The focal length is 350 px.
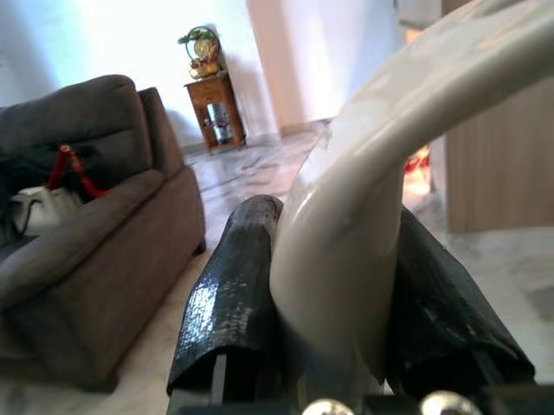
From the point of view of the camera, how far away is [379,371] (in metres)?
0.064

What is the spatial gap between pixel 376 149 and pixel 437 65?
1.9 centimetres

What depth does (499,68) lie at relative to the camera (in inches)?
2.24

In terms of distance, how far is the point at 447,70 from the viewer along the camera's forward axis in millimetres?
61

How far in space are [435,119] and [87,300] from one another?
1111 mm

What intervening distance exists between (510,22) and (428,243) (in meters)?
0.040

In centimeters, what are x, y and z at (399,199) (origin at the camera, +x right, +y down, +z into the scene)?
(2.4, -0.1, 6.8)

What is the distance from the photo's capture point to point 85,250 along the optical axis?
3.204ft

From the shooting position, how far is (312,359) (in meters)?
0.061

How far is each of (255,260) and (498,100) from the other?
0.052 metres

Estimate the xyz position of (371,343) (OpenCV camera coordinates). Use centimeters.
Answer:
(1.7, 2.5, 6.2)

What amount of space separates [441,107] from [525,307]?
3.969ft

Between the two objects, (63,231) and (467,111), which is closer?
(467,111)

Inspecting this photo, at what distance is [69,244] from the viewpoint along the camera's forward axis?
37.65 inches

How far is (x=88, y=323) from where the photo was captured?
0.981 m

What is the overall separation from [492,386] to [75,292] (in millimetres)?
1085

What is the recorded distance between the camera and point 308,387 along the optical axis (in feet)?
0.206

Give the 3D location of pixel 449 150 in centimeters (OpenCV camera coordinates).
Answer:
(60.9, -18.6, 123.3)

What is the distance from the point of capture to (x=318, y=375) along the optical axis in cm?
6.2

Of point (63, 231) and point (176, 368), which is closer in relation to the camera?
point (176, 368)

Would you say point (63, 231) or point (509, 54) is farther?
point (63, 231)
